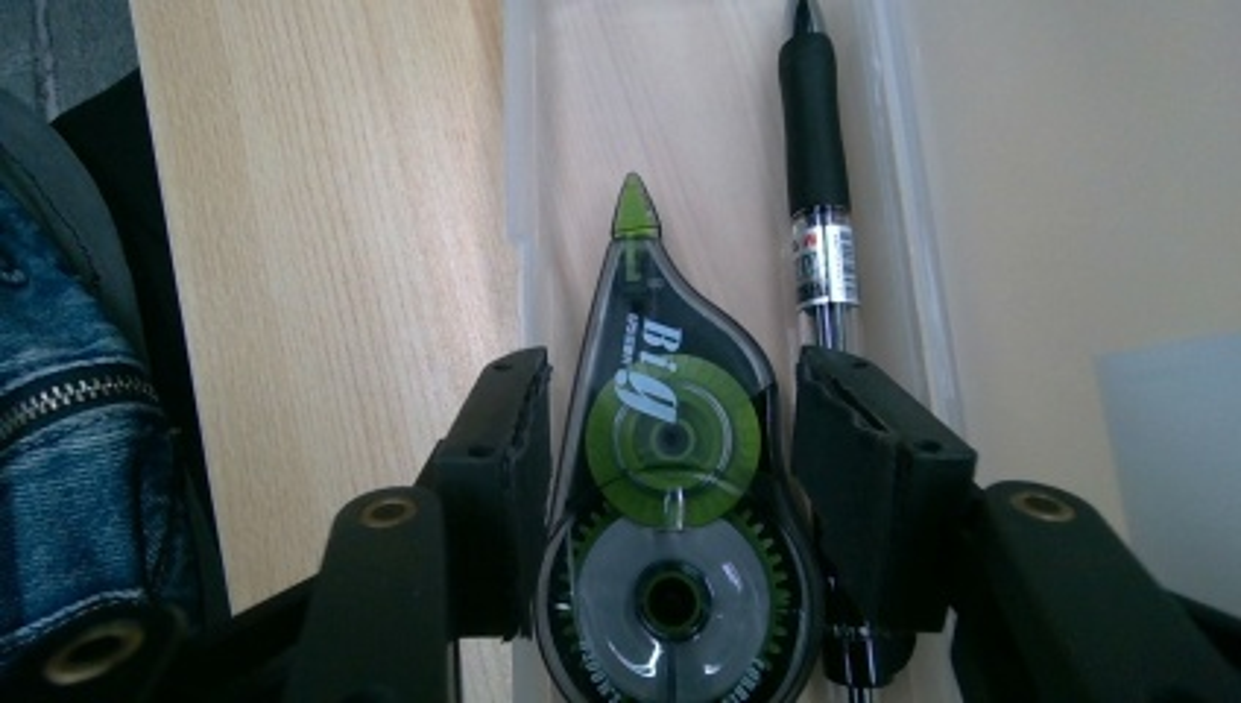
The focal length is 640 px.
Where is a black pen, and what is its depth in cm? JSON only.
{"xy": [809, 57], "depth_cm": 12.9}
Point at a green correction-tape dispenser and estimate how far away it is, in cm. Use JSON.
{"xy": [677, 607], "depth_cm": 8.7}
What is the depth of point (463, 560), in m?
0.072
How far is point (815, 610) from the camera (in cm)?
8.7
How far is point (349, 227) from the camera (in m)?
0.141
